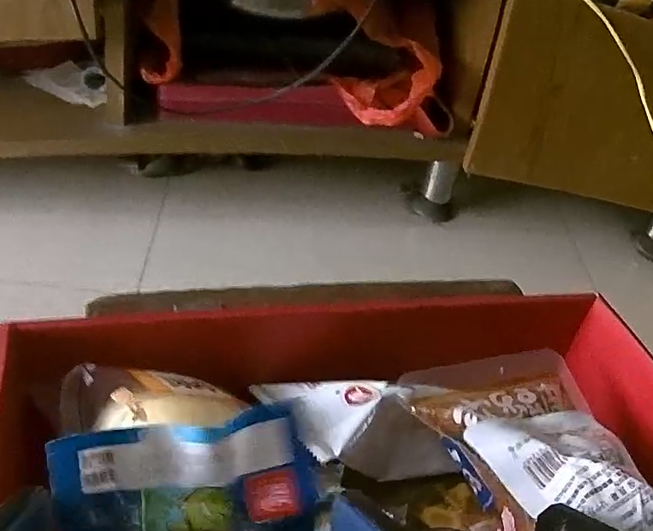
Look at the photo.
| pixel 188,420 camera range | 7 inches |
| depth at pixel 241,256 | 30 inches |
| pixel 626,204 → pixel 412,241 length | 11 inches |
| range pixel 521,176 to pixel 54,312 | 22 inches |
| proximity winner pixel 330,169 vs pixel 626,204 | Pixel 626,204 |
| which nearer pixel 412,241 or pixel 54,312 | Pixel 54,312 |
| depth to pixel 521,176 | 29 inches |
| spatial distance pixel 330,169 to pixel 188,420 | 30 inches |
